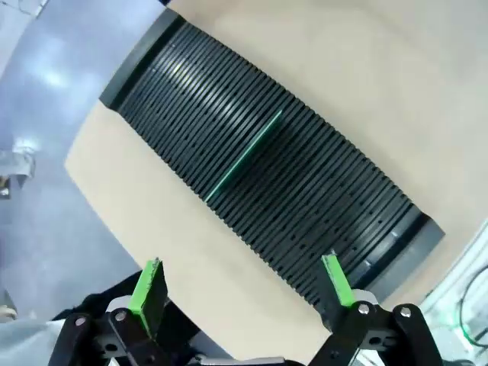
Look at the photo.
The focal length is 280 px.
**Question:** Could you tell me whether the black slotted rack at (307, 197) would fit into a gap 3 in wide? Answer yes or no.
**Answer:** no

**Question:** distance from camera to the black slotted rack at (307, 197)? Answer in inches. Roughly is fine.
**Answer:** about 13 in

